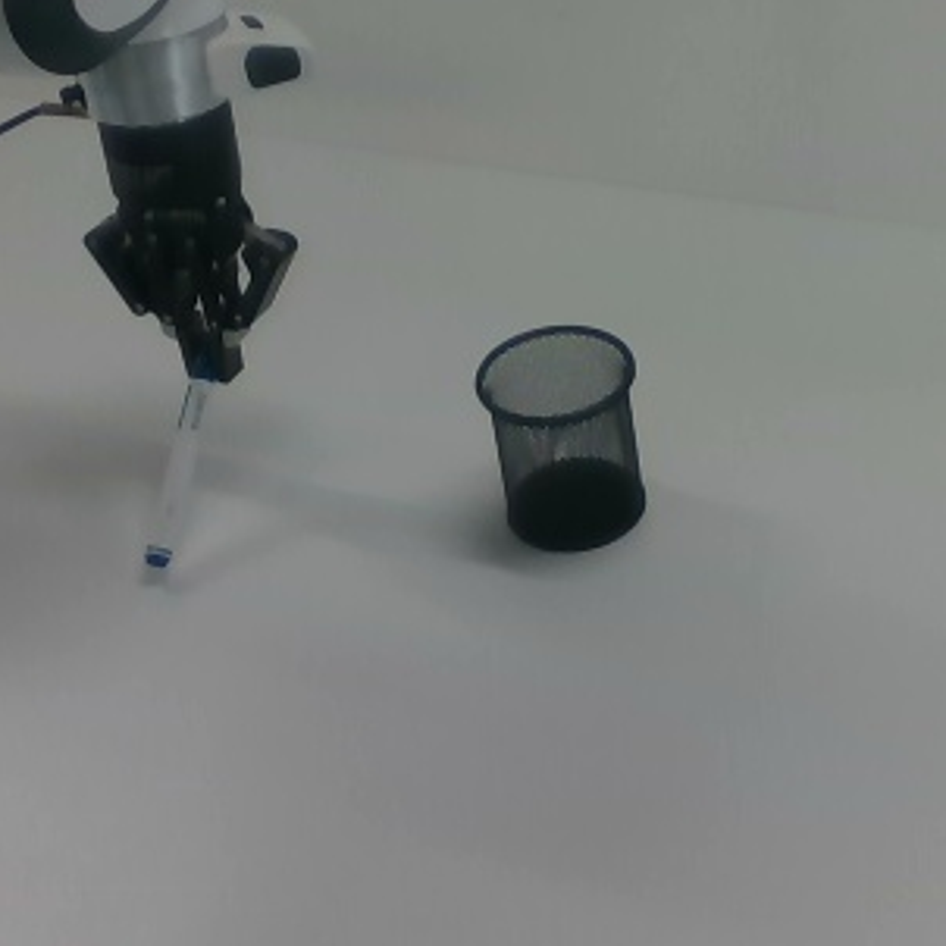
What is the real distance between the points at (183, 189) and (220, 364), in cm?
12.7
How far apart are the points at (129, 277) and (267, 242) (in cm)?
9.9
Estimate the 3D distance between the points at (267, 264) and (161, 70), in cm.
13.1
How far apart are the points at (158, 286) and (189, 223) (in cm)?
4.9
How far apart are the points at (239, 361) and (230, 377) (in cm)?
1.3
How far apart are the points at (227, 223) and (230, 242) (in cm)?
1.3
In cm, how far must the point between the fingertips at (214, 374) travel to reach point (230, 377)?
1.6
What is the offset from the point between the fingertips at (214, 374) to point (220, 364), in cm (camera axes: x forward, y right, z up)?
-2.0, 0.7, 0.7
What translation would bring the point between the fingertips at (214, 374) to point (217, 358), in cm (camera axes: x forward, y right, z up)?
-2.1, 0.5, 1.0
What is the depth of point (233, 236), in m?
1.09
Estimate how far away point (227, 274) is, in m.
1.12
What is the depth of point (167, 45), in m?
1.02
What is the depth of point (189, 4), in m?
1.02
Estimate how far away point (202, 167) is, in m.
1.06
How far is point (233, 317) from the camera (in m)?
1.11
